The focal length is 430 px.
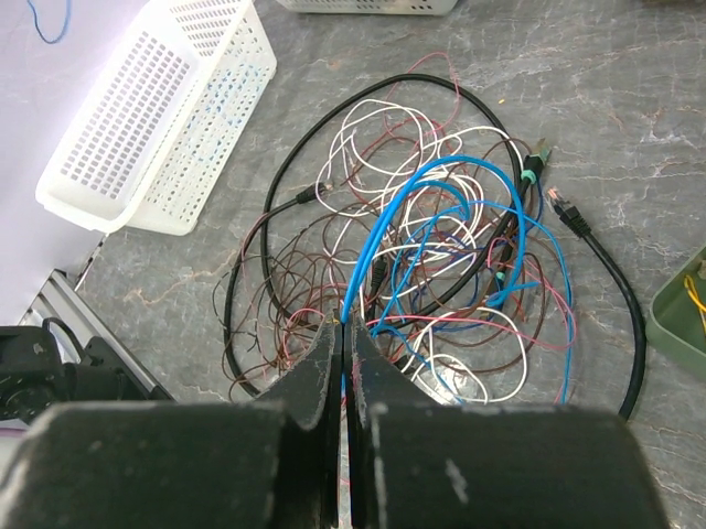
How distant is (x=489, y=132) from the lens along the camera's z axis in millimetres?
391

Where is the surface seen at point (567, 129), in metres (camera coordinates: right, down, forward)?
(0.181, -0.114, 0.358)

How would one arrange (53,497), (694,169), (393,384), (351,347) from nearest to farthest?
(53,497) → (393,384) → (351,347) → (694,169)

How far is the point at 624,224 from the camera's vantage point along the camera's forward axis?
1.017ft

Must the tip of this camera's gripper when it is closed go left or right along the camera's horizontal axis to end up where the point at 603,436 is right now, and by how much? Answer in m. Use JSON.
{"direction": "right", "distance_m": 0.021}

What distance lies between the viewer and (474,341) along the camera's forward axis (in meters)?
0.33

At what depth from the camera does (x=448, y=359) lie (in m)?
0.34

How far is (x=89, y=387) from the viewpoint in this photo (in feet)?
1.49

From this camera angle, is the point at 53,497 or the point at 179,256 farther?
the point at 179,256

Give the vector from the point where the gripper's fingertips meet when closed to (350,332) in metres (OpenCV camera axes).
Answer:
(0.002, -0.002, -0.025)

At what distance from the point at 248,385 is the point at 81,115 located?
1.560 ft

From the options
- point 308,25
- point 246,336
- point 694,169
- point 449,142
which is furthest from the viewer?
point 308,25

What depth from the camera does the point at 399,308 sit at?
1.191 ft

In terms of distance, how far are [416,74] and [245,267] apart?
27.9cm

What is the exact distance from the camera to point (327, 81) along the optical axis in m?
0.53

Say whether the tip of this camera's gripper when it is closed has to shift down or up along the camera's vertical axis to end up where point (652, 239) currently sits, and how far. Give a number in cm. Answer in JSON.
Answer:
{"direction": "up", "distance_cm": 3.9}

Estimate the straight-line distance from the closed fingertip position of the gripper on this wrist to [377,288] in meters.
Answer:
0.23

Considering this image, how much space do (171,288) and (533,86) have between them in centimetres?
45.8

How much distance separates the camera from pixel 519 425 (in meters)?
0.03

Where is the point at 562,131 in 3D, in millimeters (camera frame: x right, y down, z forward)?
(177, -112, 359)

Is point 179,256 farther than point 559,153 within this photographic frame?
Yes

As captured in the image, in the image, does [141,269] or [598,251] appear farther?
[141,269]

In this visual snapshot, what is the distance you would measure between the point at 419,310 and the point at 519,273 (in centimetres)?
8.3

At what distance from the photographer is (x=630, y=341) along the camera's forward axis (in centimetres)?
28.3

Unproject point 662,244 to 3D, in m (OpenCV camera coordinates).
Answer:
(0.214, -0.015, 0.294)

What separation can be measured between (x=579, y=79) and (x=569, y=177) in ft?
0.32

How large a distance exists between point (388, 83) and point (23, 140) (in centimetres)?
52.8
